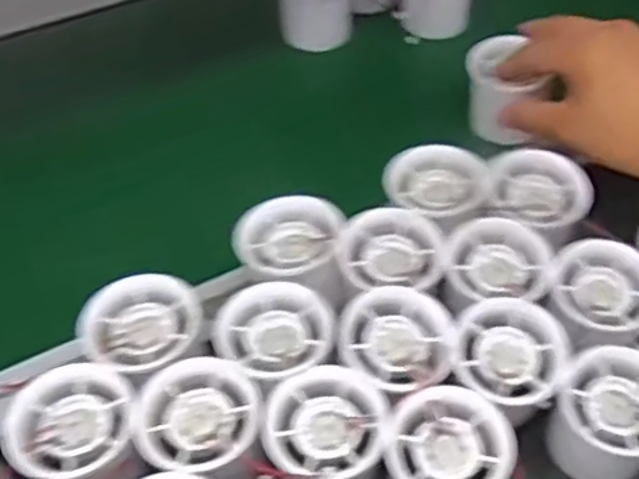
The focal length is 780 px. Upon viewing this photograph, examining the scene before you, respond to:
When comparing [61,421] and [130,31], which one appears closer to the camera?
[61,421]

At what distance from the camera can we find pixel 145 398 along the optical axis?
38.0 centimetres

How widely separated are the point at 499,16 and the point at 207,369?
1.823m

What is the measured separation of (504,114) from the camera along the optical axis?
50.4cm

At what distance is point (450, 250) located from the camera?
16.64 inches

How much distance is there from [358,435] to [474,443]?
5.5 centimetres

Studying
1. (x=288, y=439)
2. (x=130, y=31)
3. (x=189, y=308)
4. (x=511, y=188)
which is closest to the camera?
(x=288, y=439)

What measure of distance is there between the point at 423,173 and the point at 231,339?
0.523 feet

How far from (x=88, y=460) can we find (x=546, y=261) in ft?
0.823

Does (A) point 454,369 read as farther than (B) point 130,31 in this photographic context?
No

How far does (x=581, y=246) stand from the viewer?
42.1 cm

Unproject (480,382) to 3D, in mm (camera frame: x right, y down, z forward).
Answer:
(79, 70, 378)

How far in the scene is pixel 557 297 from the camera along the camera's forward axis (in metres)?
0.404

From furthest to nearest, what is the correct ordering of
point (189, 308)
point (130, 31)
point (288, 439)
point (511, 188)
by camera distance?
point (130, 31) → point (511, 188) → point (189, 308) → point (288, 439)

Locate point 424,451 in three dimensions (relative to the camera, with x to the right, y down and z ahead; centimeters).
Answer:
(5.0, 10.0, 36.2)

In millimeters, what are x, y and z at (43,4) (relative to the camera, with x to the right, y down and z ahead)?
(-288, -246, 858)

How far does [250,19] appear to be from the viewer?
78.6 cm

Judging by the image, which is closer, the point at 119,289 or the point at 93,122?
the point at 119,289

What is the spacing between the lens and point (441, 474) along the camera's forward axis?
0.355 metres

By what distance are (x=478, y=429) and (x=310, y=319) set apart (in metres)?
0.102

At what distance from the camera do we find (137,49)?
781 millimetres

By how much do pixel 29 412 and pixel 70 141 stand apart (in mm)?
439

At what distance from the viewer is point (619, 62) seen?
17.34 inches
